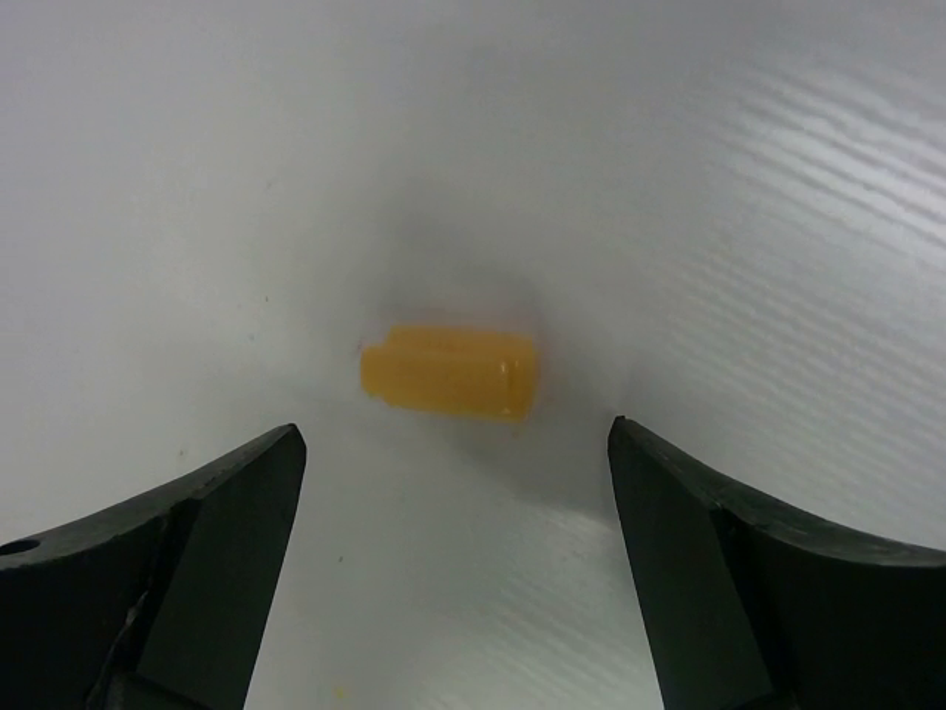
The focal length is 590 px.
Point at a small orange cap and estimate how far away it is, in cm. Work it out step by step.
Pixel: (450, 373)
Endpoints: (360, 361), (537, 378)
Span in pixels = √((537 − 360)² + (378 − 361)²) = 178 px
Actual span ≈ 4.8 cm
Distance from the camera = focal length × actual span / span in pixels = 590 × 4.8 / 178 = 15.9 cm
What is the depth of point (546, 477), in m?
0.163
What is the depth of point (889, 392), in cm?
13.3
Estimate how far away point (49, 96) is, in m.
0.194
